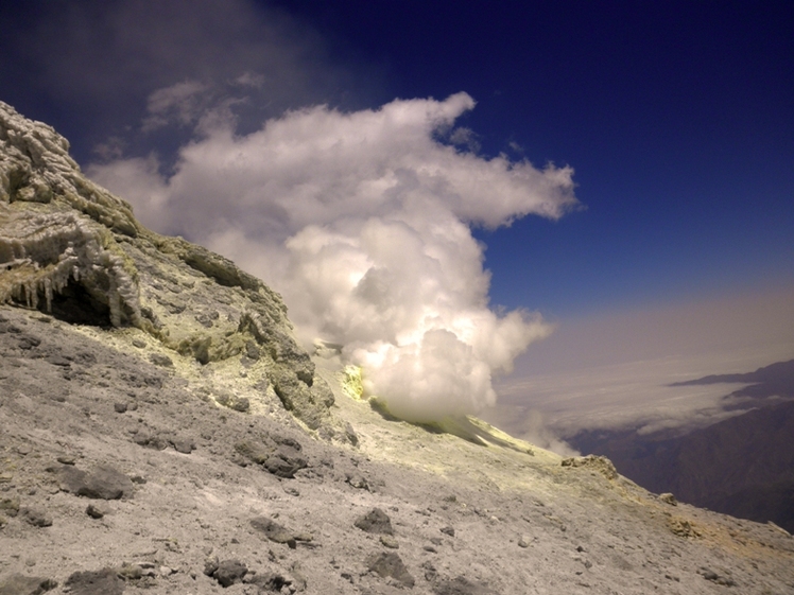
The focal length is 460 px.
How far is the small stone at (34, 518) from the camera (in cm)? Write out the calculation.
Endpoints: (21, 511), (52, 524)
Actual span ≈ 40.7 cm
Apparent span = sqrt((52 - 21)^2 + (524 - 511)^2) = 34 px
Depth = focal length * actual span / apparent span = 460 * 40.7 / 34 = 550.6 cm
